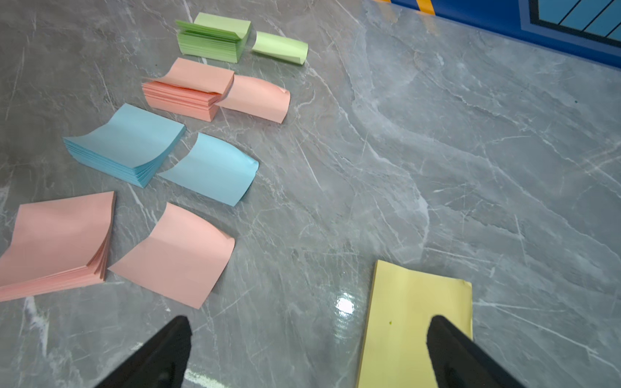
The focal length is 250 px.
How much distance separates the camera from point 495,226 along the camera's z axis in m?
0.257

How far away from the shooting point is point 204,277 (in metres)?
0.215

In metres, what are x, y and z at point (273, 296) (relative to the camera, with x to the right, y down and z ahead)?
(-0.032, 0.081, 0.214)

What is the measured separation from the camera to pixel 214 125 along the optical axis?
286 mm

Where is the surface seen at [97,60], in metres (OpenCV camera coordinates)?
(-0.274, -0.160, 0.313)

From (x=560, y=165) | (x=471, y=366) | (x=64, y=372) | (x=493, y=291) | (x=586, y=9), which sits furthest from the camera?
(x=586, y=9)

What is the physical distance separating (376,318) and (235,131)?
22.8 cm

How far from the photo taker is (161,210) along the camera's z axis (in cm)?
24.0

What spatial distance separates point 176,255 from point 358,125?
23.2 cm

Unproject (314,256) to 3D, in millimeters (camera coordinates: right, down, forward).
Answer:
(3, 54, 230)

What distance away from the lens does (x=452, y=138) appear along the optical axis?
0.991 feet

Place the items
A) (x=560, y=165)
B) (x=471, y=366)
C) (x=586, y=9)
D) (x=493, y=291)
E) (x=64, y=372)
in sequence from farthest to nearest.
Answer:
1. (x=586, y=9)
2. (x=560, y=165)
3. (x=493, y=291)
4. (x=64, y=372)
5. (x=471, y=366)

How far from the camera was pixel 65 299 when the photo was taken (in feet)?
0.667

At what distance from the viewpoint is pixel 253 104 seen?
0.299 metres

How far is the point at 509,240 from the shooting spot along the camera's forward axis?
252 millimetres

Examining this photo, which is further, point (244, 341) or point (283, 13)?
point (283, 13)

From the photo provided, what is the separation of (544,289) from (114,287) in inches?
15.17

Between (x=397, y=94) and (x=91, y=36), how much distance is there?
1.376 feet

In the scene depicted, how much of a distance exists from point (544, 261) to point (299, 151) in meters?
0.267

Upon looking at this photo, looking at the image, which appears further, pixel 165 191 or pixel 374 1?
pixel 374 1

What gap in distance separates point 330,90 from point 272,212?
0.574 feet

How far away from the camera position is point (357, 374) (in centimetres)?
19.2
